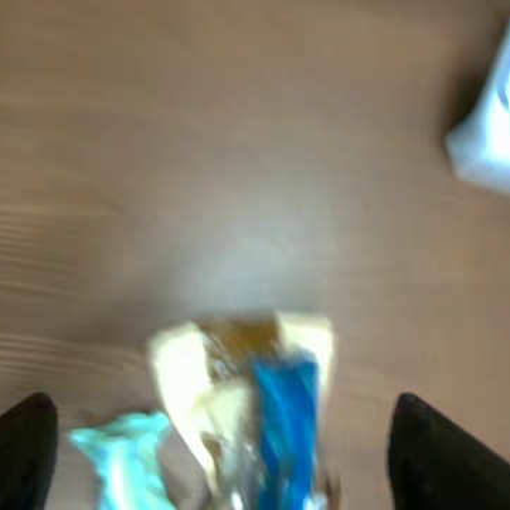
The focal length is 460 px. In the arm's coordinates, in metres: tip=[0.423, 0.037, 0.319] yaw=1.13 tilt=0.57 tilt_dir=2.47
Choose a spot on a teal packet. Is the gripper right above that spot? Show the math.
Teal packet: pixel (118, 445)
Where the gripper would land: (161, 327)
Offset right in the picture: about -0.034 m
Offset up in the picture: about -0.092 m
Picture right, in the arm's axes = (cos(yaw), sin(yaw)) = (cos(1.13), sin(1.13)) = (0.427, 0.904)
Picture up, in the arm's axes = (-sin(yaw), cos(yaw)) = (-0.904, 0.427)
Move = offset right * picture right + offset up * picture up = -0.034 * (0.427, 0.904) + (-0.092) * (-0.904, 0.427) = (0.069, -0.070) m
Goal = tip + move = (0.423, 0.037) + (0.069, -0.070) = (0.492, -0.033) m
Distance to move = sqrt(0.069^2 + (-0.070)^2) = 0.098 m
Lined up (within 0.02 m)? 0.098 >= 0.02, so no
